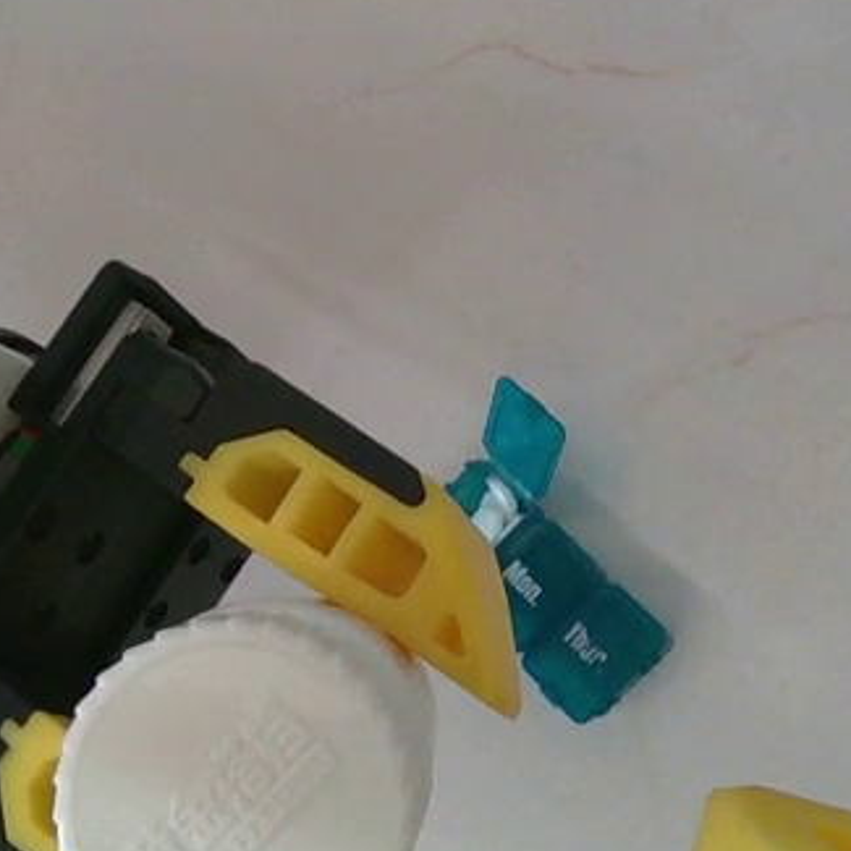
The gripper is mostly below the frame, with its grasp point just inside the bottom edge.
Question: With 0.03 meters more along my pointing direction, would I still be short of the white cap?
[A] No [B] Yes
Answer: A

